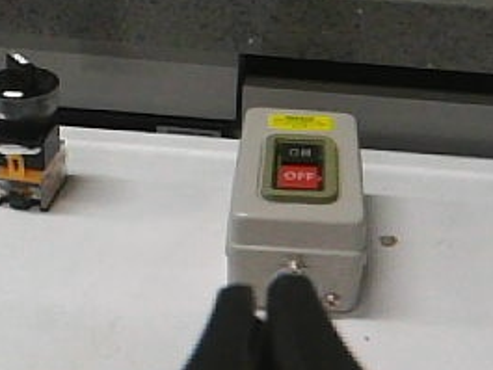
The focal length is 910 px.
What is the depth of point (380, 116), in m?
0.53
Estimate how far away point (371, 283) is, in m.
0.42
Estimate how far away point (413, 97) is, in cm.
52.0
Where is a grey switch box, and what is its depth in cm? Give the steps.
Location: (296, 207)
Endpoints: (231, 204), (363, 214)
Span in pixels = sqrt((363 - 231)**2 + (214 - 204)**2) = 132 px
Actual span ~ 5.5 cm
Distance from the camera = focal length * actual span / span in pixels = 910 * 5.5 / 132 = 37.9 cm
